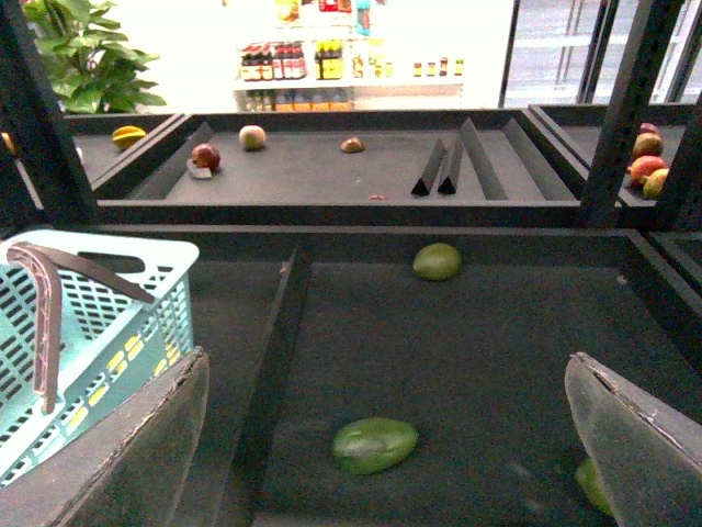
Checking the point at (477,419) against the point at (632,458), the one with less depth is the point at (632,458).
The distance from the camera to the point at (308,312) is 30 inches.
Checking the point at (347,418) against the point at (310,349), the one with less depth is the point at (347,418).
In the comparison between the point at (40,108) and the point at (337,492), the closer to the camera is the point at (337,492).
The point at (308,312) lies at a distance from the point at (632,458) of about 27 inches.
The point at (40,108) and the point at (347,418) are 31 inches apart.
